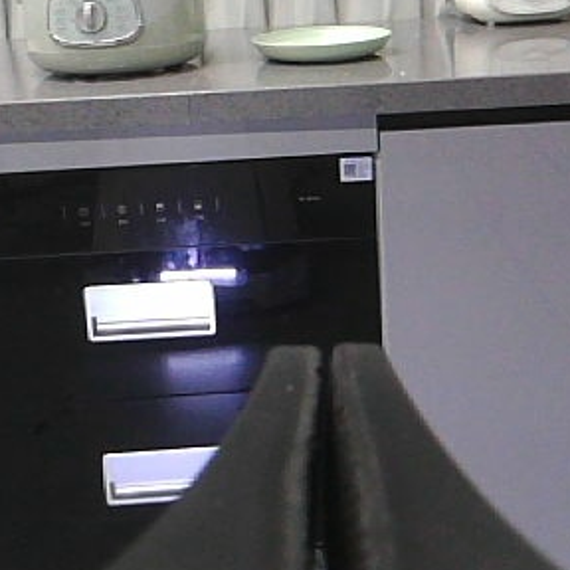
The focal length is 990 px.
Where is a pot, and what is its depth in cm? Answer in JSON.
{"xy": [101, 24], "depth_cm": 122.7}
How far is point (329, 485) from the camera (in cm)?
10.4
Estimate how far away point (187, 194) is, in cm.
120.5
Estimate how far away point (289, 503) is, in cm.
8.2
